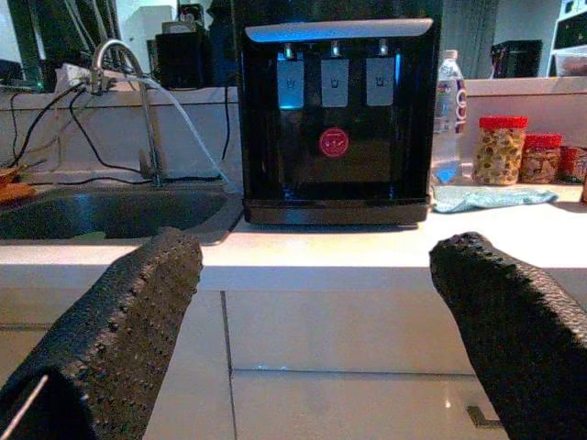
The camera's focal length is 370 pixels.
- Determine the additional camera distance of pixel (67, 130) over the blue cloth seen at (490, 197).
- 29.8 centimetres.
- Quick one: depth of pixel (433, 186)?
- 76.4 centimetres.
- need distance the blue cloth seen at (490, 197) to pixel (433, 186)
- 13.5 centimetres.
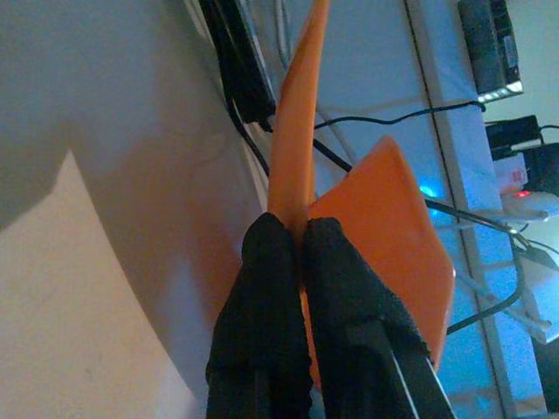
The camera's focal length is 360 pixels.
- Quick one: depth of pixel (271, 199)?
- 10.3 centimetres.
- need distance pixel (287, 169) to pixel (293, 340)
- 5.1 centimetres.
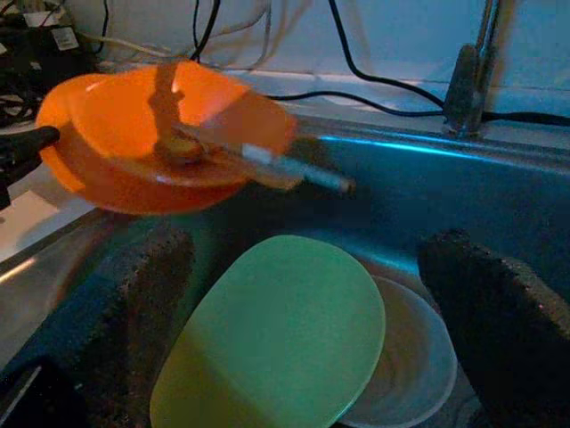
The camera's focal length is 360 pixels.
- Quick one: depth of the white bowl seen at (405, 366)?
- 31.7 centimetres.
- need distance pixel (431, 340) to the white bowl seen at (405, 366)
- 3.6 centimetres.
